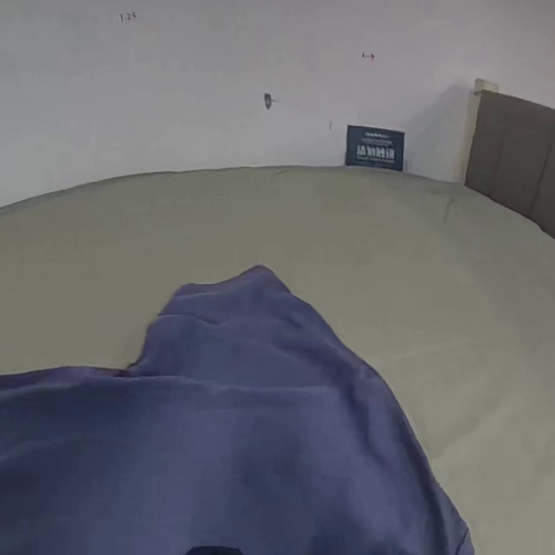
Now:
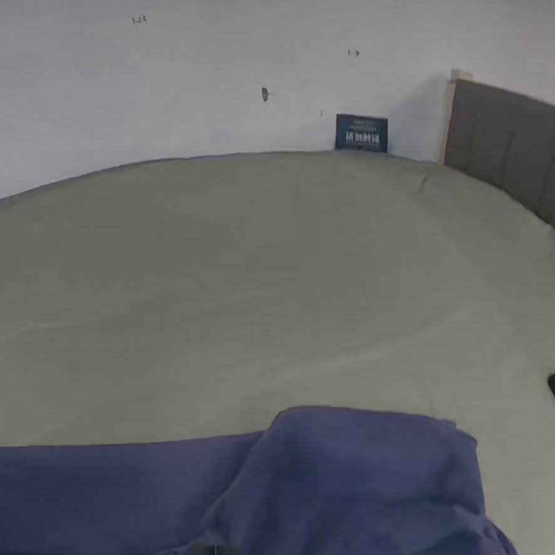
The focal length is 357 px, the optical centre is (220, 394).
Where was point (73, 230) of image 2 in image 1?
[36, 264]
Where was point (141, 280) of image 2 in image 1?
[94, 347]
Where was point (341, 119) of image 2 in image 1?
[352, 131]
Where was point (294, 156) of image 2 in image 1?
[300, 173]
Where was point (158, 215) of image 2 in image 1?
[133, 247]
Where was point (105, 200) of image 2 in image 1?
[80, 223]
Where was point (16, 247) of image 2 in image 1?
out of view
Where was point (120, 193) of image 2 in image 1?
[98, 215]
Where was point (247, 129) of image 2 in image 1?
[248, 141]
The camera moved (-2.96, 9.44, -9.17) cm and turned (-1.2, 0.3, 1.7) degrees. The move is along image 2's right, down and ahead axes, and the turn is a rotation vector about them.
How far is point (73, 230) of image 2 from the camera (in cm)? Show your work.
In image 1: (36, 264)
Lens distortion: too large to triangulate
Depth ≈ 58.7 cm
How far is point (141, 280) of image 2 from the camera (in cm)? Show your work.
In image 1: (94, 347)
Lens distortion: too large to triangulate
Depth ≈ 43.5 cm
